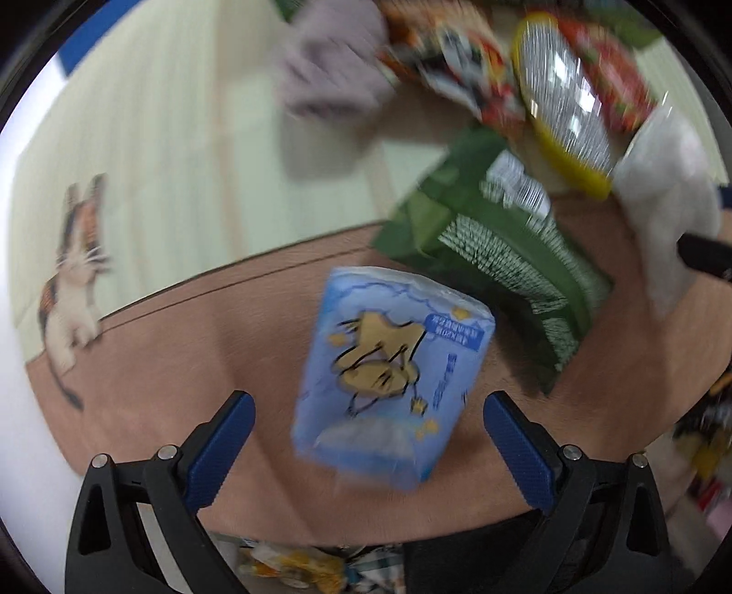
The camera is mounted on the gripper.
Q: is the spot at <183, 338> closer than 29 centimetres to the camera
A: Yes
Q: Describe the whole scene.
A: Several small wrapped packets lie on a surface with a pale green area and a brown area, with a cat picture on the left. A blue packet with a yellow cartoon character sits between the gripper's two fingers, next to a green packet. More colourful packets are gathered towards the top right, and other items can be seen beyond the surface's edge.
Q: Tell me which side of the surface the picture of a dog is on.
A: The animal pictured on the left side of the surface is a cat, not a dog.
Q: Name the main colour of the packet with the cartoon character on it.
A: Light blue
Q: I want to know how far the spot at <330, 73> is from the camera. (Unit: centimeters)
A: ~6.9 centimetres
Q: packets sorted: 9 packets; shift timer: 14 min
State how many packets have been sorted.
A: 9 packets
